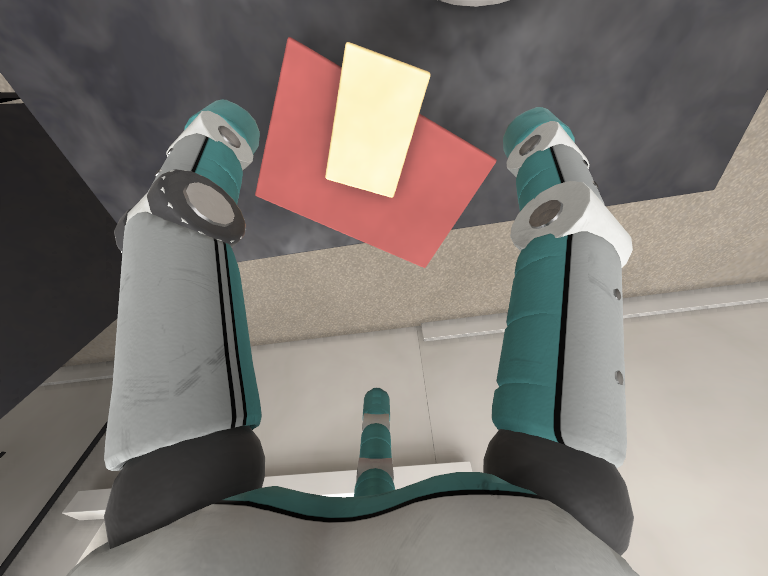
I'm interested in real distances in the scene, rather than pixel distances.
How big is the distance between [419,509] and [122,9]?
1.125 ft

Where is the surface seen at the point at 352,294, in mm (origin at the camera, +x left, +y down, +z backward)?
(119, 25, -1041)

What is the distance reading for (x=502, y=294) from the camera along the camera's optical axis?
3.429 feet

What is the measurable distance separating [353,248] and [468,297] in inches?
18.75

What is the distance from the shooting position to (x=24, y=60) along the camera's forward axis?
8.49 inches

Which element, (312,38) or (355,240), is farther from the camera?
(355,240)

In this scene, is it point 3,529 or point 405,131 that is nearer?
point 405,131

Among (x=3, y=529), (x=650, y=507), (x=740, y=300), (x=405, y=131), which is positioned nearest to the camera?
(x=405, y=131)

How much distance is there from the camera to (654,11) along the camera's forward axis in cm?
20.1

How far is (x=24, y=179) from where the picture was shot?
0.588 metres

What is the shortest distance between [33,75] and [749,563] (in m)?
1.205

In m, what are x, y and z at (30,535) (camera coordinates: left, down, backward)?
(0.920, 0.644, -0.714)

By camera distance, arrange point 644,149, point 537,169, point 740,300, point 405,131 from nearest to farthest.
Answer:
point 537,169 → point 405,131 → point 644,149 → point 740,300

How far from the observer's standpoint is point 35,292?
58.1 centimetres

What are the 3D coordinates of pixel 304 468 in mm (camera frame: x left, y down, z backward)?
(221, 501, -762)

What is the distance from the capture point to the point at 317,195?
0.816ft

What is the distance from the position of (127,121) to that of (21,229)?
628 millimetres

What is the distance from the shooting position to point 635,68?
22.1cm

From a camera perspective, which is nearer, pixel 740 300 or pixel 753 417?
pixel 753 417

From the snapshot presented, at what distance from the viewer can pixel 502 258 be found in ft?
3.127

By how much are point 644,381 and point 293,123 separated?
43.14 inches

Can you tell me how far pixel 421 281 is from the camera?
100.8 cm

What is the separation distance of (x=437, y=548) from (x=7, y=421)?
6.197 ft
